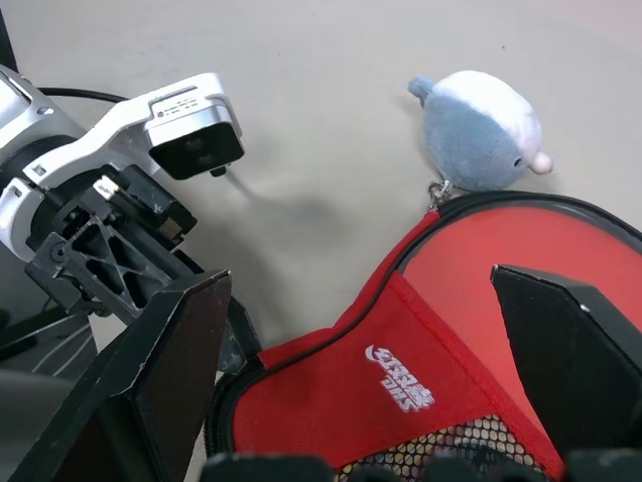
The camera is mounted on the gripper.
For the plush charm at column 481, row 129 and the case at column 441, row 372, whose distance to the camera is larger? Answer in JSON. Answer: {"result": "plush charm"}
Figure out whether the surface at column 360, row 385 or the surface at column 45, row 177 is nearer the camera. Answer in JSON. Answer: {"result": "surface at column 45, row 177"}
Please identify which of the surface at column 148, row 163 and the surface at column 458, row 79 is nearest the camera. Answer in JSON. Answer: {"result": "surface at column 148, row 163"}
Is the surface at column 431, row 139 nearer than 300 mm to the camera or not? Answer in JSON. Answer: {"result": true}
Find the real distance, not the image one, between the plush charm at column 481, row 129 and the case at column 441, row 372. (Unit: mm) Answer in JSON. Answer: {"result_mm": 129}
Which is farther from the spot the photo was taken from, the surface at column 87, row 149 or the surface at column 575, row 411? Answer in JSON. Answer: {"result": "surface at column 87, row 149"}
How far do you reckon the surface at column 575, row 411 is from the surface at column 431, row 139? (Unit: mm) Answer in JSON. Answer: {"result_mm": 198}
